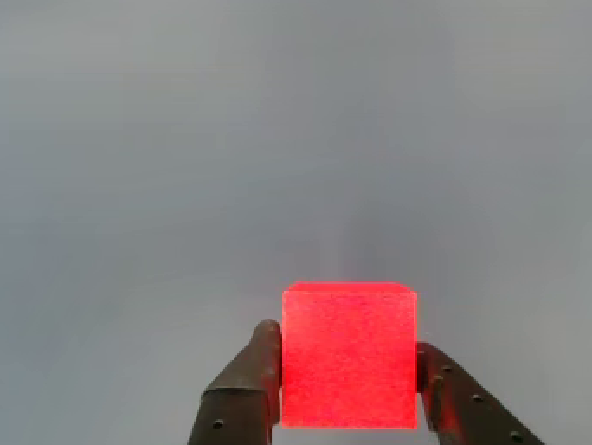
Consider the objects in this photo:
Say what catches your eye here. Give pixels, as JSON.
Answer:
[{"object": "red cube", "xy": [348, 355]}]

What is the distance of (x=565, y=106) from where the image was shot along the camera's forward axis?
7.03 inches

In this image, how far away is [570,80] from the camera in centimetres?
17.9

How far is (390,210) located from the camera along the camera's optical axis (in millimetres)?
183

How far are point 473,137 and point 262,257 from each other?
0.107 metres

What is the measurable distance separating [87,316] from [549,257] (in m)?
0.200

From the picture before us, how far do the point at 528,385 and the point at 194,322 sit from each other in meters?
0.144

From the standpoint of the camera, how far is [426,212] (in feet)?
0.597

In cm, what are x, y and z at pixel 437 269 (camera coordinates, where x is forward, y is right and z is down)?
(18.0, 6.1, 2.1)

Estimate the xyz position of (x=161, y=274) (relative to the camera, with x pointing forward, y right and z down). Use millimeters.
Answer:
(188, -57, 22)

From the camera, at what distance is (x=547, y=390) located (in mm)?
172

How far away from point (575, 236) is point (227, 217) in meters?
0.151

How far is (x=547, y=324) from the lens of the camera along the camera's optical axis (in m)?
0.174

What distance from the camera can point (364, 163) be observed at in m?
0.185

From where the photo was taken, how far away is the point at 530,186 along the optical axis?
7.02 inches
